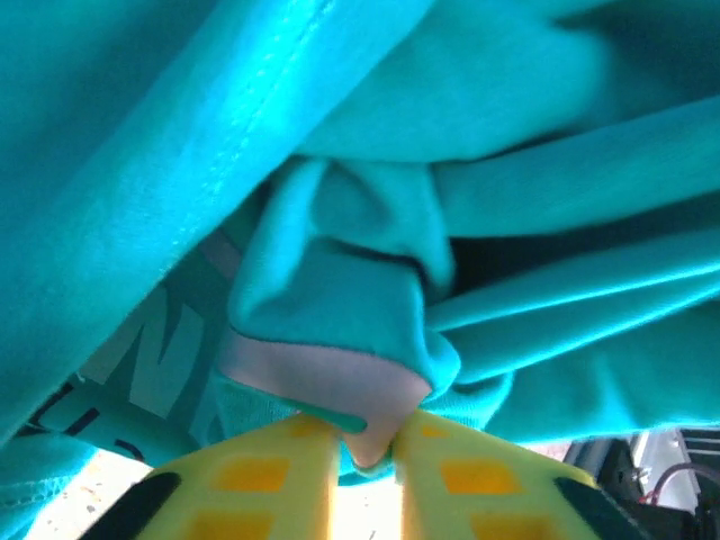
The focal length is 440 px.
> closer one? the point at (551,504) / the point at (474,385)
The closer one is the point at (551,504).
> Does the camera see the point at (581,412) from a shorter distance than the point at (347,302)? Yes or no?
No.
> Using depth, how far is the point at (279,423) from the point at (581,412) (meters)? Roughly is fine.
Just about 0.07 metres.
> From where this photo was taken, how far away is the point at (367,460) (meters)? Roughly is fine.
Depth: 0.08 metres.
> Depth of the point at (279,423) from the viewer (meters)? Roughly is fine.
It's 0.08 metres away.
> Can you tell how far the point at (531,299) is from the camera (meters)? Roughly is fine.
It's roughly 0.08 metres from the lens.
